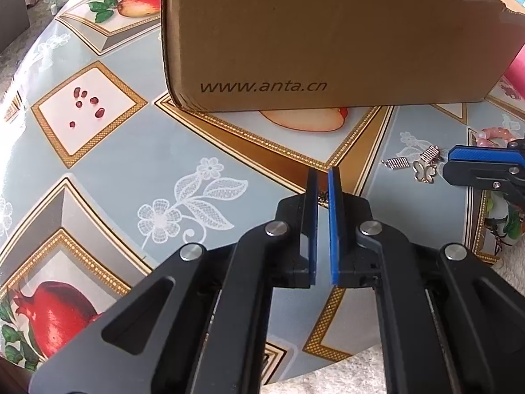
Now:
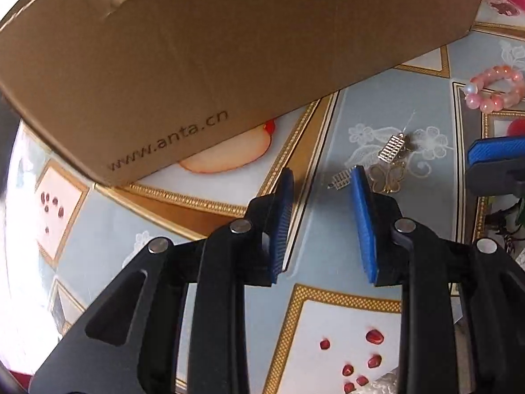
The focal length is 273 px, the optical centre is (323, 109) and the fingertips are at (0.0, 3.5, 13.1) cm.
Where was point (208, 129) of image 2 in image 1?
[305, 92]
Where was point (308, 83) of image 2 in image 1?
[383, 90]
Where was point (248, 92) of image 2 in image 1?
[349, 77]
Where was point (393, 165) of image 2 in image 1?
[429, 165]
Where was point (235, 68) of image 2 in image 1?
[356, 56]
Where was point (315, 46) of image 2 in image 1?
[403, 66]
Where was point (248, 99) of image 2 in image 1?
[346, 83]
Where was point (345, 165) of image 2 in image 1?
[397, 155]
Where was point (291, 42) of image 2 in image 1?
[395, 55]
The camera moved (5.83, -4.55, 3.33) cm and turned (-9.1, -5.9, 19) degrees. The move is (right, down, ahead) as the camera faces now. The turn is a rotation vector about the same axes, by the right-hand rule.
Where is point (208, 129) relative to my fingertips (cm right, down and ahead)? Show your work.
Same point in image 1: (305, 92)
Lens distortion: small
With the camera's turn undone = (305, 92) rotated by (9.1, 5.9, -19) degrees = (321, 51)
Disparity in x = 321 - 208 = 113 px
Pixels from centre = 321 - 323 = -2 px
Depth = (focal length × move right - pixels from centre × move ahead) / disparity = (273 × 5.83 - (-2) × 3.33) / 113 = (1591.59 - (-6.66)) / 113 = 1598.25 / 113 = 14.1 cm
Right of the camera ≈ -6.4 cm
Down from the camera ≈ 1.1 cm
Offset = (right, down, depth) - fingertips = (-6.4, 1.1, 14.1) - (0.0, 3.5, 13.1) = (-6.4, -2.4, 1.0) cm
Between the fingers? no
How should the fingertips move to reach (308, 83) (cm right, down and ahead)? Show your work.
Same point in image 1: (383, 90)
Lens distortion: small
With the camera's turn undone = (383, 90) rotated by (9.1, 5.9, -19) degrees = (398, 21)
Disparity in x = 398 - 308 = 90 px
Pixels from centre = 398 - 323 = 75 px
Depth = (focal length × move right - pixels from centre × move ahead) / disparity = (273 × 5.83 - 75 × 3.33) / 90 = (1591.59 - 249.75) / 90 = 1341.84 / 90 = 14.9 cm
Right of the camera = (x - centre x) × depth / focal length = (308 - 323) × 14.9 / 273 = -0.8 cm
Down from the camera = (y - centre y) × depth / focal length = (83 - 109) × 14.9 / 273 = -1.4 cm
Offset = (right, down, depth) - fingertips = (-0.8, -1.4, 14.9) - (0.0, 3.5, 13.1) = (-0.8, -4.9, 1.8) cm
Between the fingers? no
